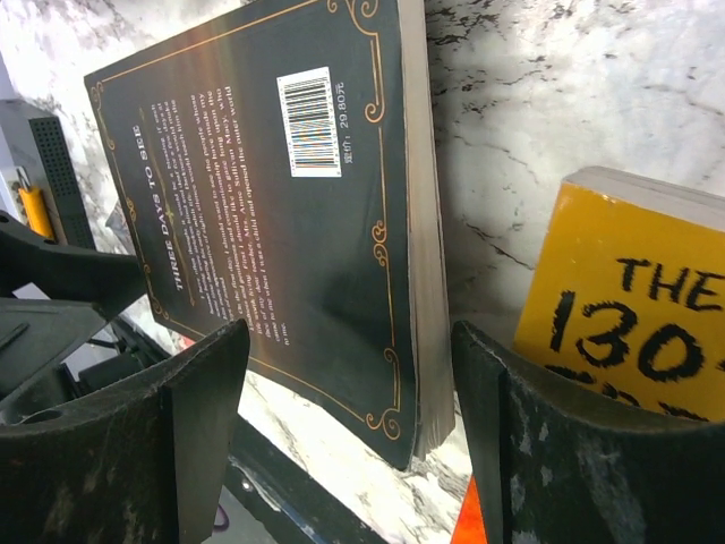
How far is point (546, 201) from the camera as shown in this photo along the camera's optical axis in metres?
0.122

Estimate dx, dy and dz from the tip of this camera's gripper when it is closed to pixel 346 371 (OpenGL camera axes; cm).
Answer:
(-0.1, -1.5, -1.1)

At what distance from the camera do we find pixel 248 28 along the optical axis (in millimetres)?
138

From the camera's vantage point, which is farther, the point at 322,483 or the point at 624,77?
the point at 322,483

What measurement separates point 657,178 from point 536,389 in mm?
59

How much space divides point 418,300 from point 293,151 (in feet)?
0.205

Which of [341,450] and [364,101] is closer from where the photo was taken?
[364,101]

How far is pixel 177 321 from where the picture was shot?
25.9cm

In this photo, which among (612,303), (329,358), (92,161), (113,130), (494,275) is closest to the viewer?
(612,303)

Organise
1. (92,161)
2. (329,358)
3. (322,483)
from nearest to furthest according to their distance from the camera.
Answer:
(329,358) → (322,483) → (92,161)

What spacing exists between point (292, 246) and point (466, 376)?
0.074 meters

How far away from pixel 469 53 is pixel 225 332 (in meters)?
0.107

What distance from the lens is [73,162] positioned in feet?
1.472

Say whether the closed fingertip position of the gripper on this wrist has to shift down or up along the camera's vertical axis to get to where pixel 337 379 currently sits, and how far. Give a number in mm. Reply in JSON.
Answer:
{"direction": "down", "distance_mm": 19}

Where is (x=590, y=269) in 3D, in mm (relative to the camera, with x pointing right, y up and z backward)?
(50, 1, -99)

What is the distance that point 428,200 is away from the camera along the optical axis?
0.120 m

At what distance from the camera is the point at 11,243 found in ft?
0.909

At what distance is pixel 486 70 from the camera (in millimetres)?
122

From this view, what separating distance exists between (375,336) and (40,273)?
0.844ft

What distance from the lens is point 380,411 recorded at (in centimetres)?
15.1

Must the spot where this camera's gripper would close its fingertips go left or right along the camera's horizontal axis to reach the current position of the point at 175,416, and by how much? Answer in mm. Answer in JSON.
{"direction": "left", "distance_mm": 34}

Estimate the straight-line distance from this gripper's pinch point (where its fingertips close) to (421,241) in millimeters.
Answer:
45

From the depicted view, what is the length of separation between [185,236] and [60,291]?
0.136 metres

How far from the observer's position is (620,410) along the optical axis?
74 millimetres

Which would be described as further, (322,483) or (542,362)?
(322,483)

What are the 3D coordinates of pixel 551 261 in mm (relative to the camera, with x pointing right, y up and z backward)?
(44, 3, -105)

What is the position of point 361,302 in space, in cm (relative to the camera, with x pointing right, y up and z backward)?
(-0.1, -0.9, -14.2)
